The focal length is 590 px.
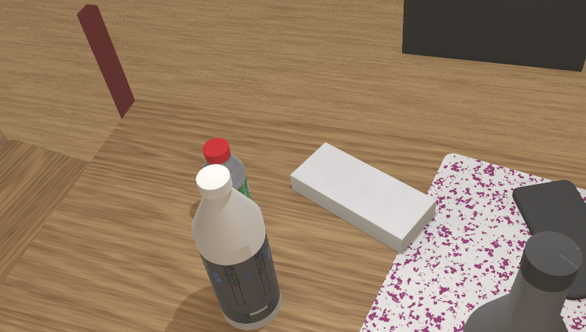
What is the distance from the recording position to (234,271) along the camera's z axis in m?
0.56

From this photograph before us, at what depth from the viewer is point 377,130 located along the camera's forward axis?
2.10m

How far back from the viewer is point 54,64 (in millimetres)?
2589

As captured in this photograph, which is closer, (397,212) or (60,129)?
(397,212)

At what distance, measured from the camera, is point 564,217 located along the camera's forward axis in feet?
2.28

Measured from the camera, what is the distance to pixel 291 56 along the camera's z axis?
244.5 centimetres

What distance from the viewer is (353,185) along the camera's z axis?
0.73m

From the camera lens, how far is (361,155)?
0.81 metres

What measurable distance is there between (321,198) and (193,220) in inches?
8.84

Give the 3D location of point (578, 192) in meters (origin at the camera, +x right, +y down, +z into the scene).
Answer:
(0.347, 0.032, 0.718)

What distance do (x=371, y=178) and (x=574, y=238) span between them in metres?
0.24

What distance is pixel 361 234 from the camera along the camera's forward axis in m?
0.72

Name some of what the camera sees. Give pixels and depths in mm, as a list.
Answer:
- bottle (235, 251): 542 mm
- box (364, 196): 722 mm
- phone (557, 216): 698 mm

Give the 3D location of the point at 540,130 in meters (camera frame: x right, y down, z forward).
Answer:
(0.844, -0.121, 2.011)

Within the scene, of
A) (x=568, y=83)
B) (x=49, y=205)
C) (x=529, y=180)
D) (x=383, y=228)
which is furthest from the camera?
(x=568, y=83)

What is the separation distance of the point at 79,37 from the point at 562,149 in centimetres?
209.5

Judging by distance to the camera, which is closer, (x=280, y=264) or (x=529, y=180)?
(x=280, y=264)

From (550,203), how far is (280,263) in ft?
1.09
